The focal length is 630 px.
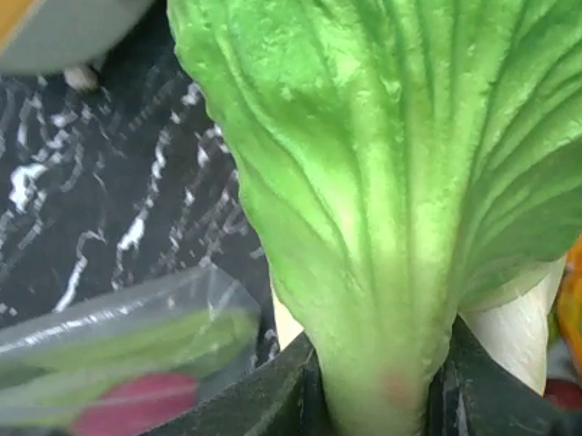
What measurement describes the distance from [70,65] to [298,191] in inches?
19.04

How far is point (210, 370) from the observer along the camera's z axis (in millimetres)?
437

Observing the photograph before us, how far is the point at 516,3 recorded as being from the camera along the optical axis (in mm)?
76

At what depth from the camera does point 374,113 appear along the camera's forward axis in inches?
3.22

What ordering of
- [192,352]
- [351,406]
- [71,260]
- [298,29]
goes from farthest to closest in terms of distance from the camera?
[71,260]
[192,352]
[351,406]
[298,29]

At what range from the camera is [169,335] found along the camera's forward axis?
451mm

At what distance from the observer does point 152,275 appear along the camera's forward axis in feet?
1.564

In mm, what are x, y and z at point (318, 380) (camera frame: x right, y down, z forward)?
(5, 28, 109)

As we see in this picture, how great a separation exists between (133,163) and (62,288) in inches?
4.19

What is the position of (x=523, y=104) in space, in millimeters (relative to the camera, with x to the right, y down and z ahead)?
(31, -16, 82)

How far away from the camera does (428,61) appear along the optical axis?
80mm

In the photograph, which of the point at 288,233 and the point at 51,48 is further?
the point at 51,48

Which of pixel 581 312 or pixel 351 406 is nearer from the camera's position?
pixel 351 406

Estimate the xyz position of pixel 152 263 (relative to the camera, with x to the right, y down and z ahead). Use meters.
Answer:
(-0.097, 0.034, 0.480)

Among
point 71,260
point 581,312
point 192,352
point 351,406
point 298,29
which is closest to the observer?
point 298,29

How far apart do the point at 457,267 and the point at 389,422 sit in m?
0.033

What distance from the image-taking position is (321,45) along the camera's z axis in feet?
0.268

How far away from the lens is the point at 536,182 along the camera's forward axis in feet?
0.299

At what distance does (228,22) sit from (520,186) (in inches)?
1.85

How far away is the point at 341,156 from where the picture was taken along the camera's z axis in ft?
0.284

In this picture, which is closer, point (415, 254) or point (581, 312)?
point (415, 254)

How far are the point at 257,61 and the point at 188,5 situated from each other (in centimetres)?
1.4
